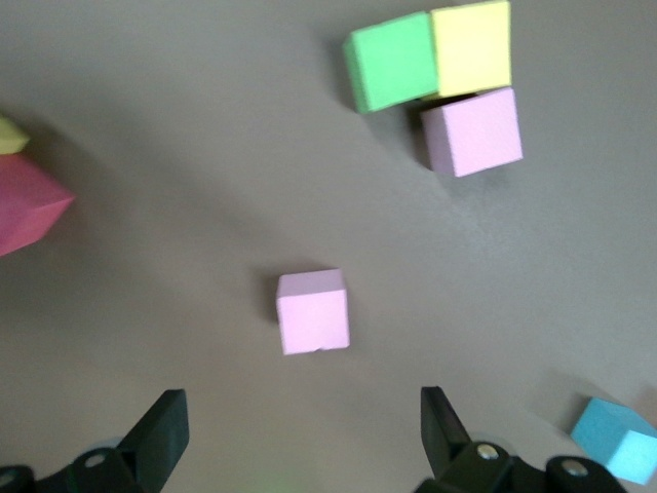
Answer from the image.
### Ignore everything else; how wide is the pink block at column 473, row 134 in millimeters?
78 mm.

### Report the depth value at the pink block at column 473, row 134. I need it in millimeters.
330 mm.

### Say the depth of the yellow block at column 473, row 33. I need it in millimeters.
311 mm.

